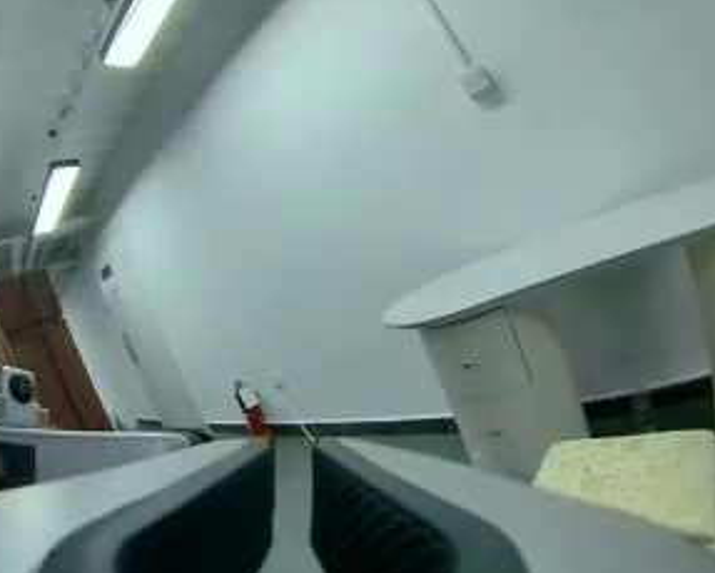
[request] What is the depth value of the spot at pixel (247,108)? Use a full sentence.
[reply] In camera coordinates, the spot at pixel (247,108) has a depth of 1.71 meters.
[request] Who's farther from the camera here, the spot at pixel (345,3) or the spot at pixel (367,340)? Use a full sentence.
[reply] Comparing how far the spot at pixel (345,3) and the spot at pixel (367,340) are from the camera, the farther is the spot at pixel (367,340).
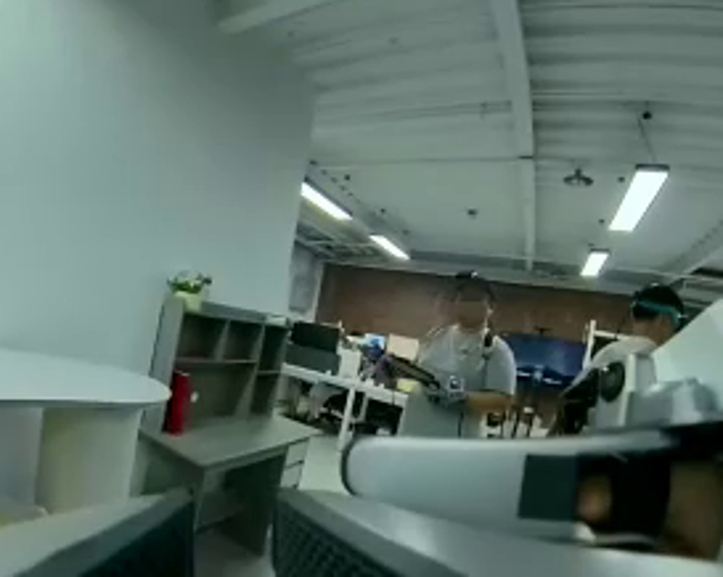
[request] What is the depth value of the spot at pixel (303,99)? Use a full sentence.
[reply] In camera coordinates, the spot at pixel (303,99) has a depth of 2.55 meters.
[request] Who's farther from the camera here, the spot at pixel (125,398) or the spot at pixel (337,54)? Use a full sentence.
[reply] Comparing how far the spot at pixel (125,398) and the spot at pixel (337,54) are from the camera, the farther is the spot at pixel (337,54).
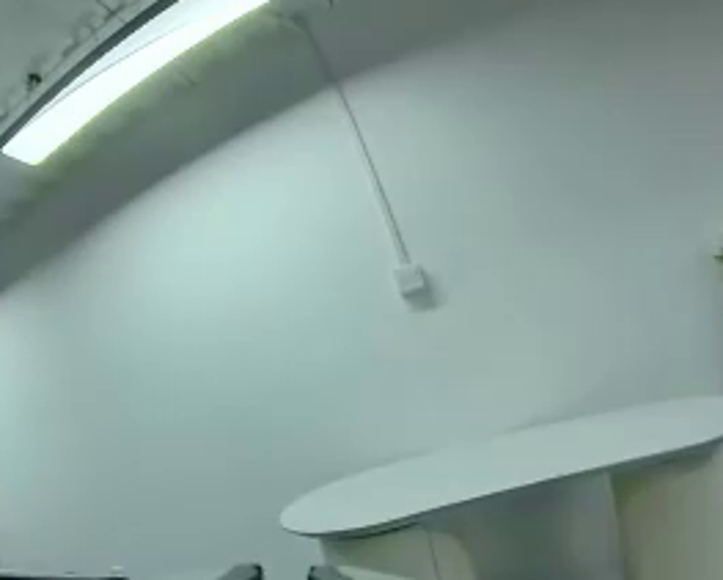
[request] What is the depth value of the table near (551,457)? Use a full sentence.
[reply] In camera coordinates, the table near (551,457) has a depth of 0.96 meters.
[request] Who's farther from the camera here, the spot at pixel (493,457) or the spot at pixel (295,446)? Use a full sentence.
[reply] Comparing how far the spot at pixel (493,457) and the spot at pixel (295,446) are from the camera, the farther is the spot at pixel (295,446).
